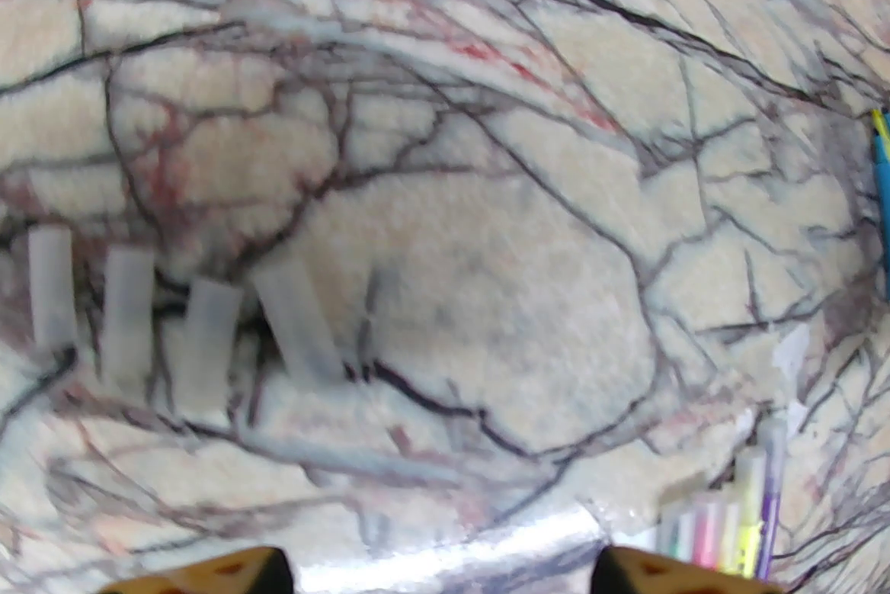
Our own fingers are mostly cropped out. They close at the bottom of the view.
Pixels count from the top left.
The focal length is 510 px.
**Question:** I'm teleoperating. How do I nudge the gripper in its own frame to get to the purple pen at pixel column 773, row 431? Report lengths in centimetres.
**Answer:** Right 17.0 cm, down 5.7 cm and forward 8.8 cm.

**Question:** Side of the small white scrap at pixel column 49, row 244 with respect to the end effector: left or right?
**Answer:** Left.

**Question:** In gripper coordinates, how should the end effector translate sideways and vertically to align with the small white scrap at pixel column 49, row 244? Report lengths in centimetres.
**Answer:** Left 10.9 cm and up 5.1 cm.

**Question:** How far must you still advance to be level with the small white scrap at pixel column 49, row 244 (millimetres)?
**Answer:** About 55 mm.

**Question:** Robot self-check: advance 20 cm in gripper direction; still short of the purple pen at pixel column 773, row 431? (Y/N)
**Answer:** N.

